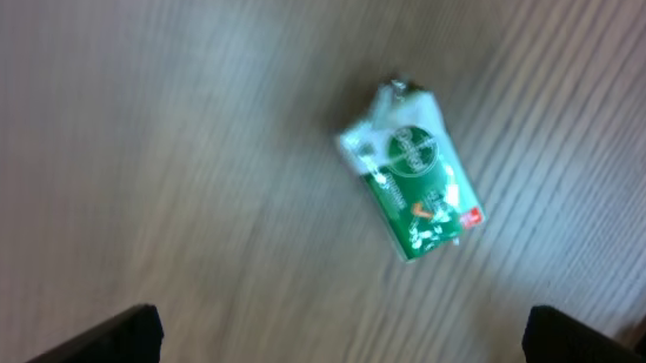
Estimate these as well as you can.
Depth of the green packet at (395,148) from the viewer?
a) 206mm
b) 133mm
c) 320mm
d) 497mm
a
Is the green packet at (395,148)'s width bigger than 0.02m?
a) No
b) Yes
b
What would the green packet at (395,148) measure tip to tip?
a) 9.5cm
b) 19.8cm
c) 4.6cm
a
